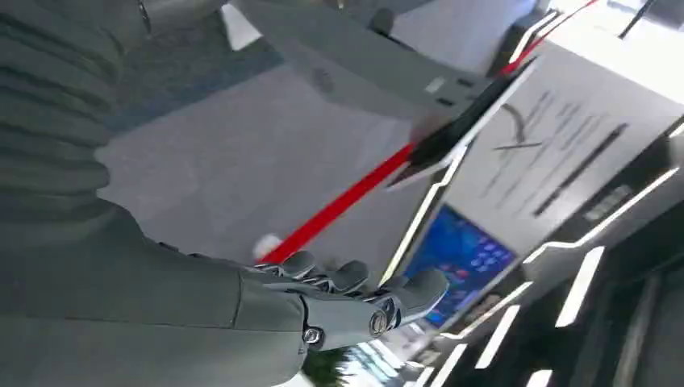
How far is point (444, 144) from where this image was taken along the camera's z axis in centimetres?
92.1

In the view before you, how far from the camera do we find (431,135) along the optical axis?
980mm

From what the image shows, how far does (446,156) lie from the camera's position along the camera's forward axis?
0.867 metres

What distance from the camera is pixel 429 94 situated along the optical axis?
37.98 inches

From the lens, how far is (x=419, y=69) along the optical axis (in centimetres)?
98.2

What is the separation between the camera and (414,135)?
3.354 ft

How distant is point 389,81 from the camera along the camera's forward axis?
3.140 feet
